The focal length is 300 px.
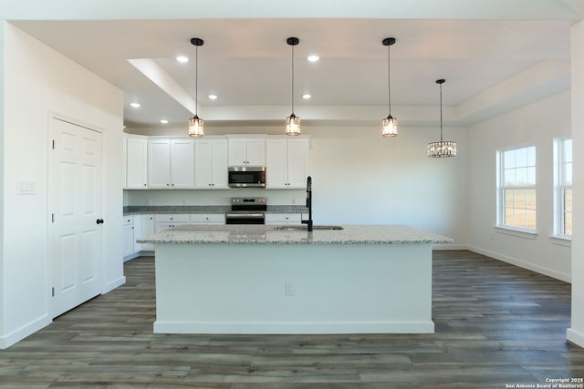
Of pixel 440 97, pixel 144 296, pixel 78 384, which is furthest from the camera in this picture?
pixel 440 97

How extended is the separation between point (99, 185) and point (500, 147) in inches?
248

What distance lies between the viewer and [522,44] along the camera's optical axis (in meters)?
2.68

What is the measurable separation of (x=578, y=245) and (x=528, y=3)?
77.6 inches

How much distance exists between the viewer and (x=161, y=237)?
251 centimetres

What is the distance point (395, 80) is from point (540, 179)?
2692 mm

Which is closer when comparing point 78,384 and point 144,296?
point 78,384

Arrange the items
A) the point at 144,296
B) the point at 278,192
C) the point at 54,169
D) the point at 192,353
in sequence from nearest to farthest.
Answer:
1. the point at 192,353
2. the point at 54,169
3. the point at 144,296
4. the point at 278,192

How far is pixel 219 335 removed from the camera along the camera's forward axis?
2.57 metres

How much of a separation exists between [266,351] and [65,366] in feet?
4.71

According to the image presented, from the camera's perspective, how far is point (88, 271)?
11.2 ft

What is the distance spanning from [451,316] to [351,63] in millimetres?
3058

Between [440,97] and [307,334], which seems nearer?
[307,334]

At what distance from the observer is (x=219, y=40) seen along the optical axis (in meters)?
2.66

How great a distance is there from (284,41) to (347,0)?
0.62 meters

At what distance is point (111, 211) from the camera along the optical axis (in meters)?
3.78

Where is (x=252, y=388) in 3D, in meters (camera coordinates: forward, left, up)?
(1.88, 0.25, -1.23)

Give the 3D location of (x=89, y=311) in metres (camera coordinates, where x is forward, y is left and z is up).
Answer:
(3.11, 2.11, -1.22)

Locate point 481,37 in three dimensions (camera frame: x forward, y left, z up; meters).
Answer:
(2.58, -1.64, 1.36)

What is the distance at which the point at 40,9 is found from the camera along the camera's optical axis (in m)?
2.38

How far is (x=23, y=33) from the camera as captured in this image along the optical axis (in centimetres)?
253

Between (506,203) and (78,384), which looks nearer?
(78,384)

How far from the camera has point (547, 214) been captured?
4398 millimetres
